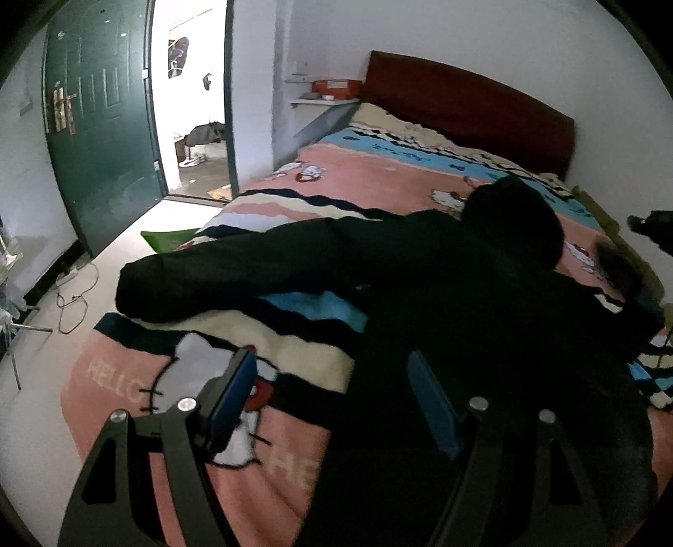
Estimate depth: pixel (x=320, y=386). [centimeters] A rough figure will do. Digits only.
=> 23
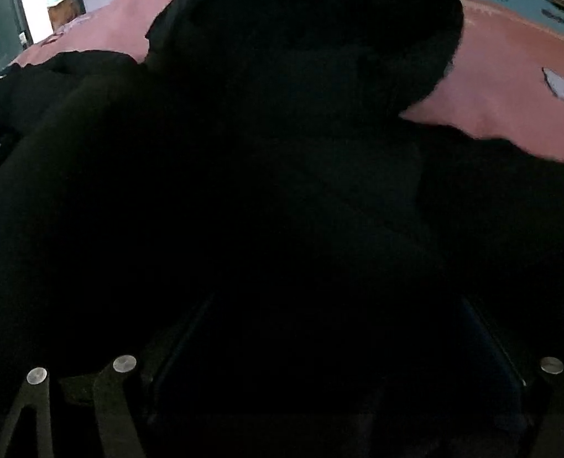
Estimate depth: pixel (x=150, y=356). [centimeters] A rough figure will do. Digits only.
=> 8
